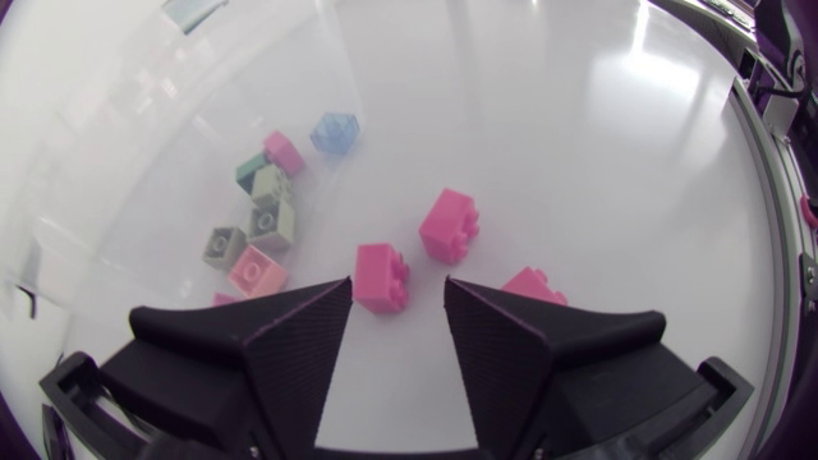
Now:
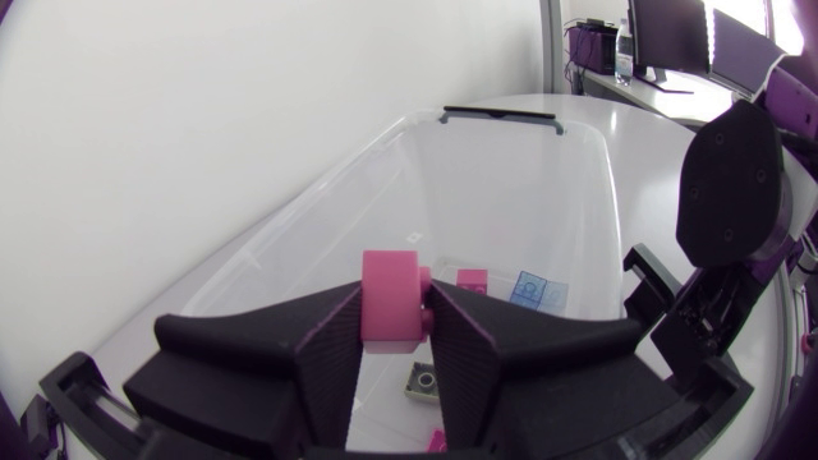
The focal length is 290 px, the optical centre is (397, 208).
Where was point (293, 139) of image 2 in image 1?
[170, 79]
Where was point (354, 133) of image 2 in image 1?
[229, 55]
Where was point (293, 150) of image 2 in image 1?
[172, 87]
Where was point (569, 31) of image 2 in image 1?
out of view
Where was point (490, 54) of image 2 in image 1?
out of view
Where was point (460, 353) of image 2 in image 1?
on the gripper
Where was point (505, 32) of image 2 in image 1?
out of view
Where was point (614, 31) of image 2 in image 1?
out of view
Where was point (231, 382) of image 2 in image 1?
on the gripper
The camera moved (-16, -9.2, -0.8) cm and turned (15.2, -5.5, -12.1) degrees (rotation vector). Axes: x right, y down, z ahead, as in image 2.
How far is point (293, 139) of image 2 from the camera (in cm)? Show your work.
Same point in image 1: (170, 79)
Lens distortion: too large to triangulate
Estimated depth ~ 51.5 cm
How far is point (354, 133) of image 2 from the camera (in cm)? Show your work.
Same point in image 1: (229, 55)
Lens distortion: too large to triangulate
Estimated depth ~ 61.1 cm
